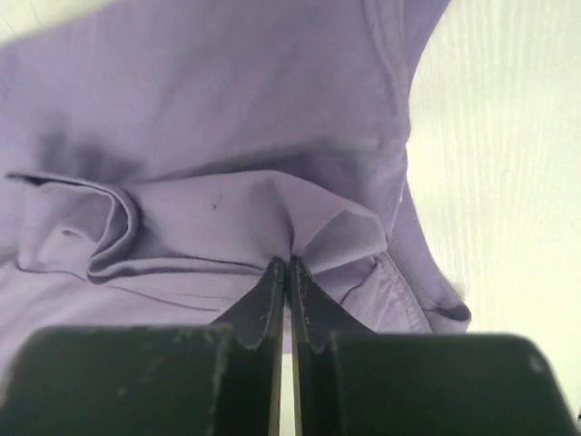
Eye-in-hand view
- lavender shirt pixel: (x=227, y=109)
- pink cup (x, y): not in frame
